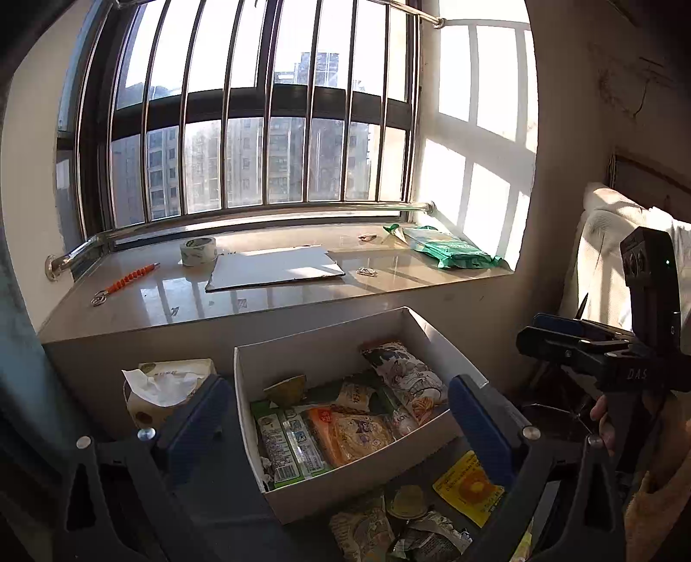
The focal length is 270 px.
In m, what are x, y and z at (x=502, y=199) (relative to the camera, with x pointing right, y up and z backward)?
(0.479, 0.295, -0.636)

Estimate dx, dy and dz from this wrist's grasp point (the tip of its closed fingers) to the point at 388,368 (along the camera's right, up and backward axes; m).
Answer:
(0.072, -0.070, -0.258)

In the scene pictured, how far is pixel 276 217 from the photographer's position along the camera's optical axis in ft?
2.81

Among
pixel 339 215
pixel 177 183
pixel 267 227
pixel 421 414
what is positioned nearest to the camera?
pixel 421 414

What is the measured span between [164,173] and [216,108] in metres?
0.24

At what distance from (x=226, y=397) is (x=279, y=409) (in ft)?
0.96

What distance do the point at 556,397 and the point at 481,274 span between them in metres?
1.06

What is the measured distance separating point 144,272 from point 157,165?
337 millimetres

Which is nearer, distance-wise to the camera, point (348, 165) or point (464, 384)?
point (464, 384)

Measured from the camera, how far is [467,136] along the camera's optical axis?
0.69 m

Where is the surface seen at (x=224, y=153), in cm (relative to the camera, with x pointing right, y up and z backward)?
(-33.2, 42.0, -62.7)

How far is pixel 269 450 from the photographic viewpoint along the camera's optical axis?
0.30 meters

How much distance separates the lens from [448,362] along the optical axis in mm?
356

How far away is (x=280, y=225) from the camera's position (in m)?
0.89

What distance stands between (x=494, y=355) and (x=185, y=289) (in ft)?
3.12

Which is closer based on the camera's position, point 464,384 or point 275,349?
point 464,384

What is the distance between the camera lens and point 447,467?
0.963ft

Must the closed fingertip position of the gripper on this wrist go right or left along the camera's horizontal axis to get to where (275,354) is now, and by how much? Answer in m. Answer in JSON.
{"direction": "left", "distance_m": 0.090}

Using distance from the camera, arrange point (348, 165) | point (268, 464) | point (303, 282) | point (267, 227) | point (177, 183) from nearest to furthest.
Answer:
point (268, 464) → point (303, 282) → point (177, 183) → point (348, 165) → point (267, 227)

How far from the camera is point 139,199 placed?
1.958 feet

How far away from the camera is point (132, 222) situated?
62.0 centimetres

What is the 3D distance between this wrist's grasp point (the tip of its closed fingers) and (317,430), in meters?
0.25

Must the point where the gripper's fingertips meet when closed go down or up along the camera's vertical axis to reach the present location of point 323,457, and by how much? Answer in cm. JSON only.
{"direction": "down", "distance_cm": 16.9}

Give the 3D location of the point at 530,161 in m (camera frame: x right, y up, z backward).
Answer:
(0.515, 0.373, -0.511)

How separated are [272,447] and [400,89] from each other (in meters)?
1.17

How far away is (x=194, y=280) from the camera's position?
19.63 inches

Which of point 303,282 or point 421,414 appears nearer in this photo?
point 421,414
